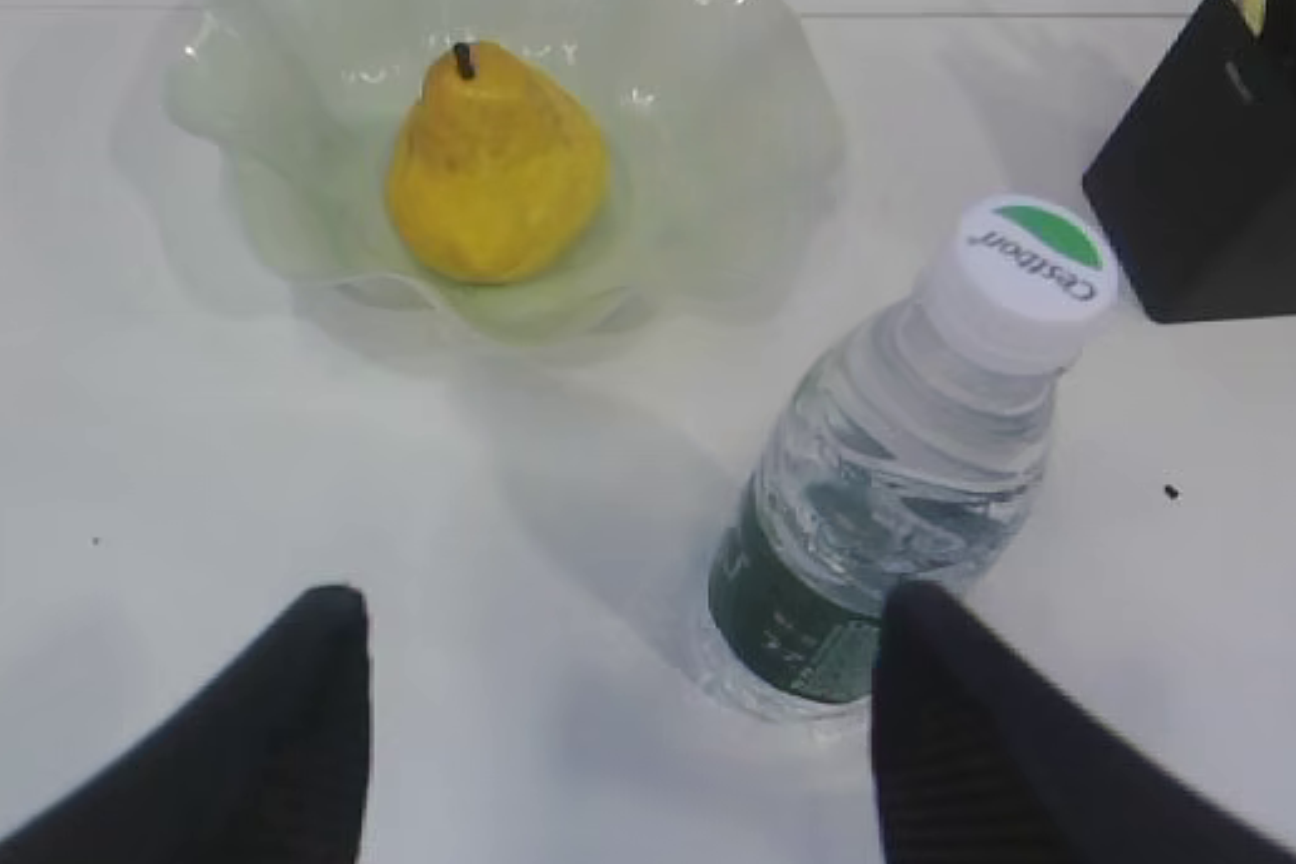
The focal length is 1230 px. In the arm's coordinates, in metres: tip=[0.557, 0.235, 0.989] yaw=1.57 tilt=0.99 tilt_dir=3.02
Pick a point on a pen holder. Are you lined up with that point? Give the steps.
Pen holder: at (1239, 204)
Going straight down, the gripper lands: below the picture
Error right in the picture ~ 0.237 m
Error up in the picture ~ 0.237 m
Picture right, in the arm's axes = (cos(yaw), sin(yaw)) = (cos(1.57), sin(1.57)) = (0.001, 1.000)
Picture up, in the arm's axes = (-sin(yaw), cos(yaw)) = (-1.000, 0.001)
Move = error right * picture right + error up * picture up = 0.237 * (0.001, 1.000) + 0.237 * (-1.000, 0.001) = (-0.237, 0.237) m
New position = tip + move = (0.557, 0.235) + (-0.237, 0.237) = (0.320, 0.472) m
Length of the move = sqrt((-0.237)**2 + 0.237**2) = 0.335 m
Lined up (within 0.02 m)? 0.335 >= 0.02, so no
